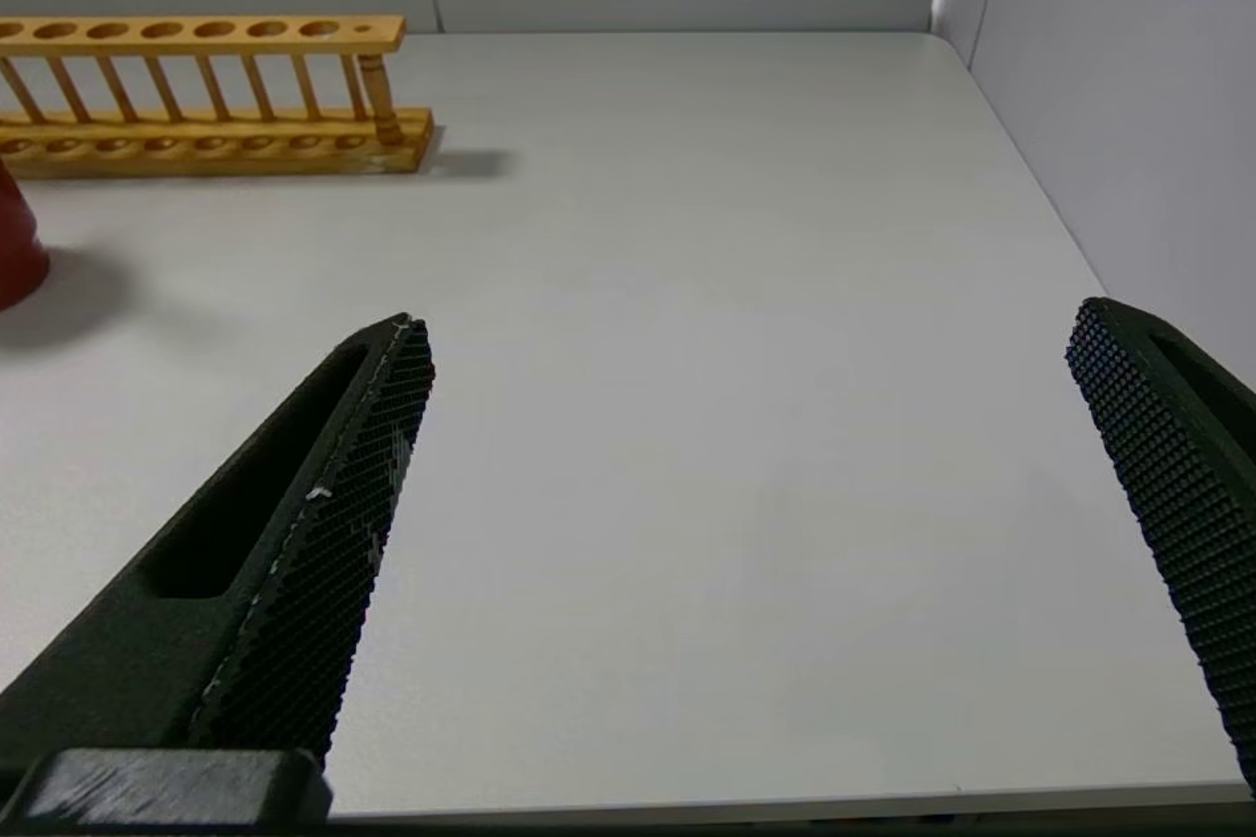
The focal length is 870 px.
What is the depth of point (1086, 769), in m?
0.280
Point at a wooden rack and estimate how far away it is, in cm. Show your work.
Position in the image: (367, 137)
Opposite edges: (172, 18), (173, 175)
Size in pixels = √((173 - 172)² + (175 - 18)²) = 157 px
True size ≈ 9.4 cm
Distance from the camera = focal length · true size / size in pixels = 870 · 9.4 / 157 = 52.1 cm
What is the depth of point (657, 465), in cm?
37.0
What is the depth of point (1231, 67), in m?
0.392
